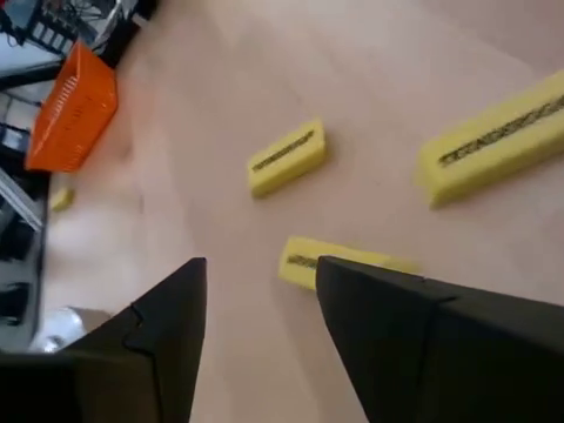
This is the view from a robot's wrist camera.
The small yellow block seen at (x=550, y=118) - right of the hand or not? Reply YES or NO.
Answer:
YES
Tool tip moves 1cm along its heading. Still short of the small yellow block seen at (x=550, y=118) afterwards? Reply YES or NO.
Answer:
YES
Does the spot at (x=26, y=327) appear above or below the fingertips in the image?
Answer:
below
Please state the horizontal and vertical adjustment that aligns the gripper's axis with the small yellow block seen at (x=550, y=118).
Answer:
8.9cm right and 4.1cm up
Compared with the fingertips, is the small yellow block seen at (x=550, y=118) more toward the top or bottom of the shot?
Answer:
top
